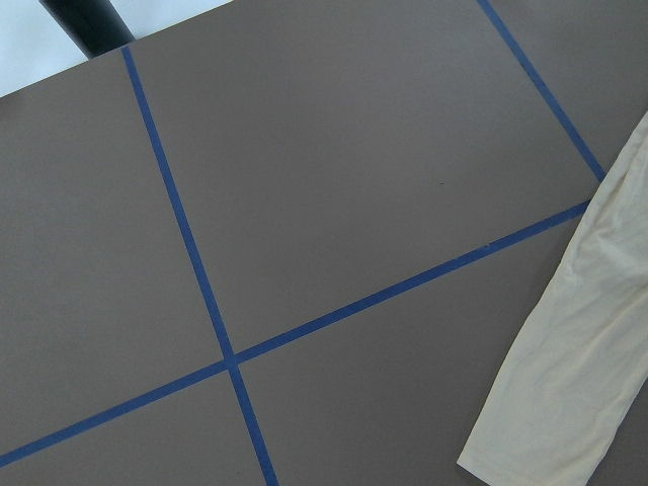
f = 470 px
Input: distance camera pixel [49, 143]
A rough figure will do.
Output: 533 millimetres.
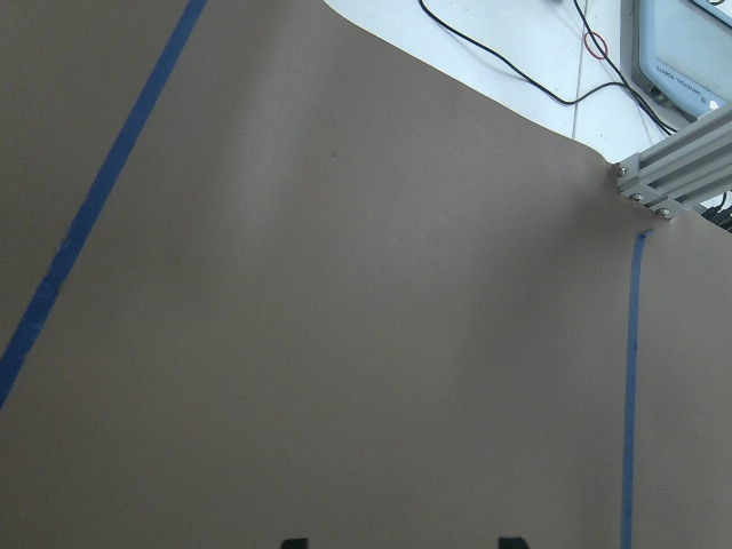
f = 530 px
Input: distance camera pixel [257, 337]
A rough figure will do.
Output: 310 millimetres.
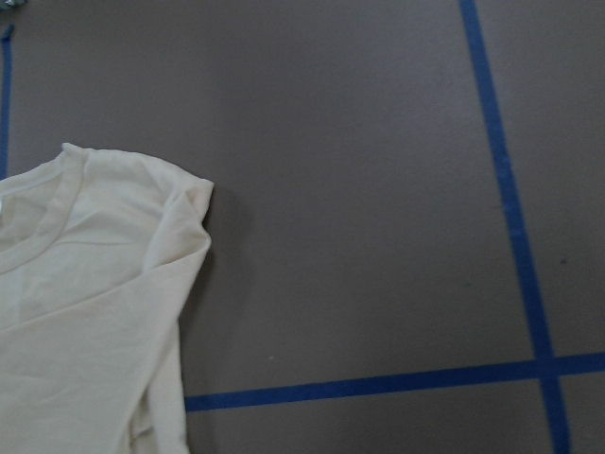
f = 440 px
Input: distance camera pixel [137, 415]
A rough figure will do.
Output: 305 millimetres.
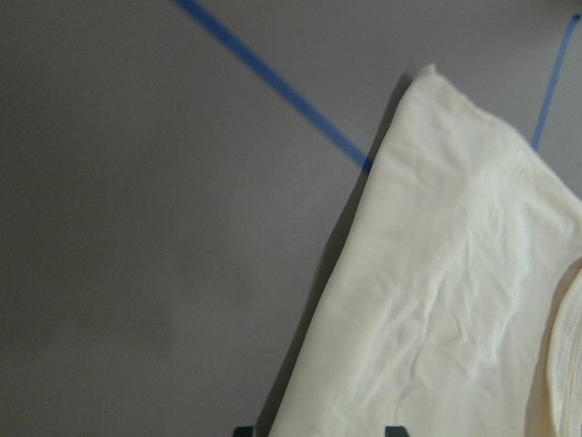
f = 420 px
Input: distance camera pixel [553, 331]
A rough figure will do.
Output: 408 millimetres.
